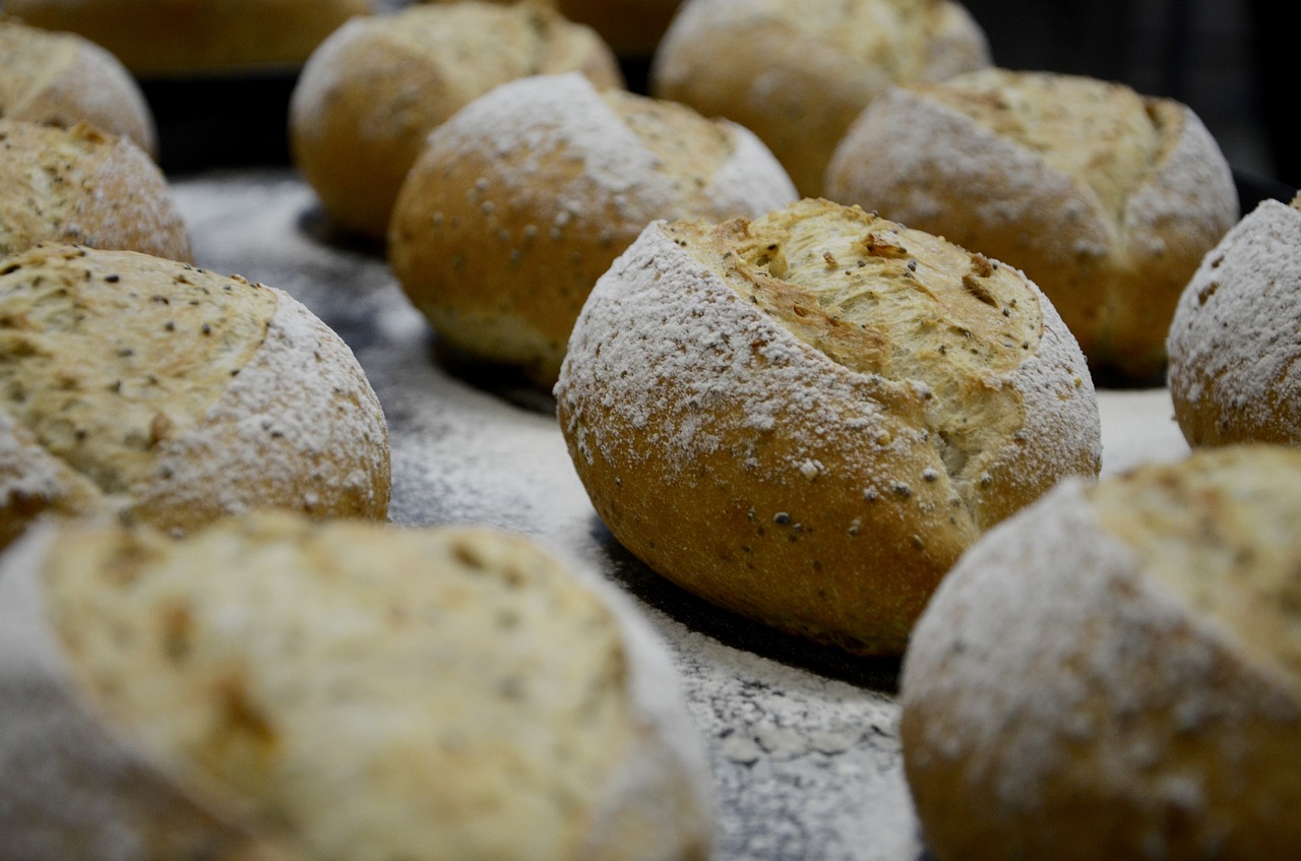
how far away is the round bread loaf at (817,411) from the camera in this shot
=> Approximately 376 mm.
What's the z-distance of the blurred bread roll in background at (557,205) from the camera?
=> Roughly 489 mm from the viewpoint.
Which one is farther, camera-wise: the spot at pixel (693,282) or the spot at pixel (61,683)?
=> The more distant is the spot at pixel (693,282).
The spot at pixel (685,544) is how far from the camera?
=> I'd estimate 394 mm.
How far does the camera sit from the spot at pixel (1155,650)?
=> I'd say 291 mm.
